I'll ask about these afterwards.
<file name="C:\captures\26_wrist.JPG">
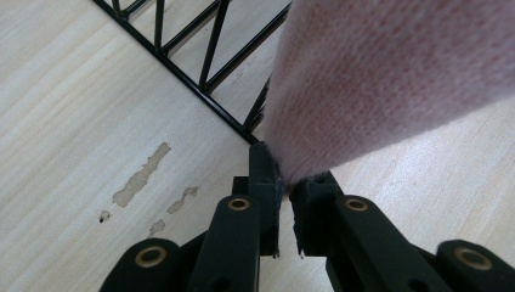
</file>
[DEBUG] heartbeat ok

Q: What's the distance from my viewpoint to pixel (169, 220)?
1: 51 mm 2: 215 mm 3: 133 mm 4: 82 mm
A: 3
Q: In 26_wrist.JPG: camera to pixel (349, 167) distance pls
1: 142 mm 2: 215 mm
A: 1
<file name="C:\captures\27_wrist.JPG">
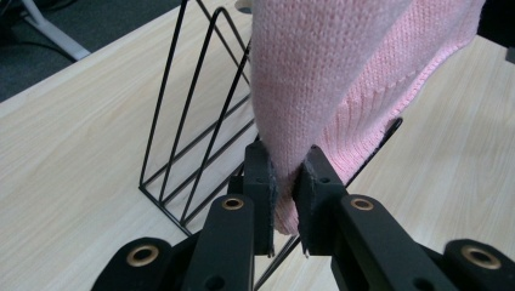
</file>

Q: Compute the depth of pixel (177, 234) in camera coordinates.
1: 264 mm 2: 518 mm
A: 1
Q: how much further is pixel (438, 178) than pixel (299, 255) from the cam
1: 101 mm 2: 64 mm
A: 2
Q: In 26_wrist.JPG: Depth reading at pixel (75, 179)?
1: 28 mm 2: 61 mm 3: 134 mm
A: 3
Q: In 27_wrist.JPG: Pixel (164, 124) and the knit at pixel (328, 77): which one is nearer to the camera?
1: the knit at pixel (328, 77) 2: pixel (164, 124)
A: 1
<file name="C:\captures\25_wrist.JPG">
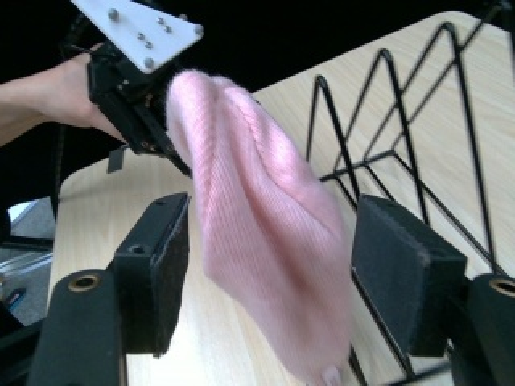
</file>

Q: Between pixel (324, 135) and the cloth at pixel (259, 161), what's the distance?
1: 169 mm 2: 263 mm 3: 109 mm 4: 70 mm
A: 2
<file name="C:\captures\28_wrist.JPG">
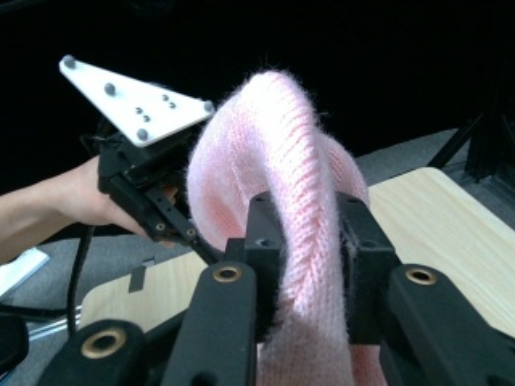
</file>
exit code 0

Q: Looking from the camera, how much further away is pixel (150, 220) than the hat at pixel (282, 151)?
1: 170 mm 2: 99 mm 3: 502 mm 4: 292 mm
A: 1
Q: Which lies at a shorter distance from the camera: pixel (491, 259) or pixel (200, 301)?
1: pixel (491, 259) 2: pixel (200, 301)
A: 2
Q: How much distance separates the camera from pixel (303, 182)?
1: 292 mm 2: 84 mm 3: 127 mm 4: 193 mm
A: 2
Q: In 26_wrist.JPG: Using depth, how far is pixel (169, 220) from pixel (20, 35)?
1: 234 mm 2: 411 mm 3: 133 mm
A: 3
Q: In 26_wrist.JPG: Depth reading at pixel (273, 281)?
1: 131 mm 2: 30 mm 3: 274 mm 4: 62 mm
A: 1
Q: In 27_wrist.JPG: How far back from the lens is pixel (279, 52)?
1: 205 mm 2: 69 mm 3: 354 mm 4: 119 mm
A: 2
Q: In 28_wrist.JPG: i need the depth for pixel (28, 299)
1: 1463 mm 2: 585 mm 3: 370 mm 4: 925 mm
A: 1
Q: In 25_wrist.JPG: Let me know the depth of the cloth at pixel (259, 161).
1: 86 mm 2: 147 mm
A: 2
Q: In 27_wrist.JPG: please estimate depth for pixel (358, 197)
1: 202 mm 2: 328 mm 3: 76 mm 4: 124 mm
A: 3
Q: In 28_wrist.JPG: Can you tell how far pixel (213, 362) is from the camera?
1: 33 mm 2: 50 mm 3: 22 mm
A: 2
